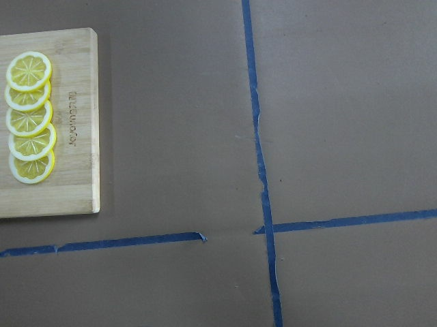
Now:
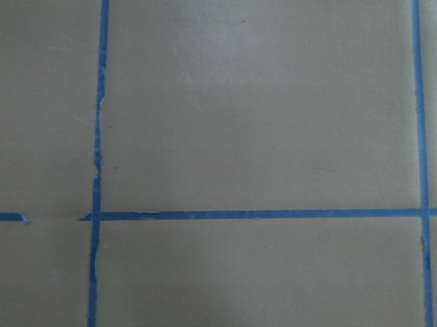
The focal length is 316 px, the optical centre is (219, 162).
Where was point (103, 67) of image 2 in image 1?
[254, 85]
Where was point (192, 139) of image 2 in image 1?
[351, 144]
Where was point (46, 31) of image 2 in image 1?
[196, 59]
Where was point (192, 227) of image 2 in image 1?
[365, 231]
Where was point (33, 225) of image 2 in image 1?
[211, 243]
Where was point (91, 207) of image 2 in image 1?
[263, 220]
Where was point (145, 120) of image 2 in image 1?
[303, 130]
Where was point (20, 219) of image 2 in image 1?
[198, 238]
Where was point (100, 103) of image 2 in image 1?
[257, 119]
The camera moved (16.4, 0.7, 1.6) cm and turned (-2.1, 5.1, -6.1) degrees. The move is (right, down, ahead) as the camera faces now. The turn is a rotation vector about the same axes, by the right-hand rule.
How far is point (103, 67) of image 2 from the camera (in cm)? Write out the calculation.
Same point in image 1: (254, 85)
Lens distortion: small
With the camera's turn undone = (254, 85) rotated by (2.1, -5.1, 6.1) degrees = (235, 76)
Shift in x = 235 - 103 = 132 px
Pixels from centre = 235 - 219 = 16 px
Depth = (focal length * move right - pixels from centre * move ahead) / shift = (316 * 16.4 - 16 * 1.6) / 132 = (5182.4 - 25.6) / 132 = 5156.8 / 132 = 39.1 cm
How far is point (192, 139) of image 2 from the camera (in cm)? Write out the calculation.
Same point in image 1: (351, 144)
Lens distortion: small
With the camera's turn undone = (351, 144) rotated by (2.1, -5.1, 6.1) degrees = (321, 145)
Shift in x = 321 - 192 = 129 px
Pixels from centre = 321 - 219 = 102 px
Depth = (focal length * move right - pixels from centre * move ahead) / shift = (316 * 16.4 - 102 * 1.6) / 129 = (5182.4 - 163.2) / 129 = 5019.2 / 129 = 38.9 cm
